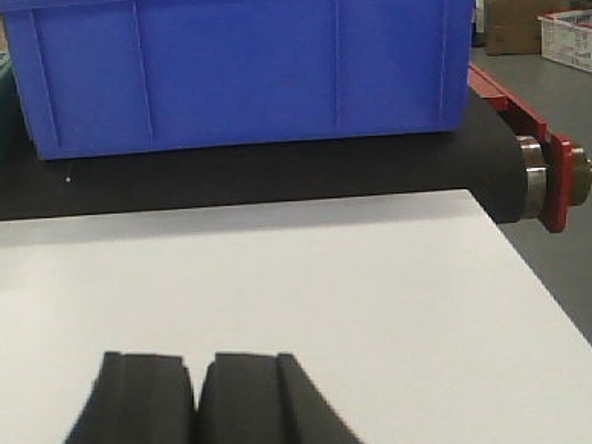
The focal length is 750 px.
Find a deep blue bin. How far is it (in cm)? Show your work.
Pixel: (299, 38)
Opposite edges: (12, 60), (470, 27)
Span in the image = √((470 - 12)² + (60 - 27)²) = 459 px
Physical span ≈ 44.0 cm
Depth = focal length · physical span / span in the image = 750 · 44.0 / 459 = 71.9 cm
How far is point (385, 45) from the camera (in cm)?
71.6
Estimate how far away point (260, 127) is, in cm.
76.0
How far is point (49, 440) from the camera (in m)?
0.446
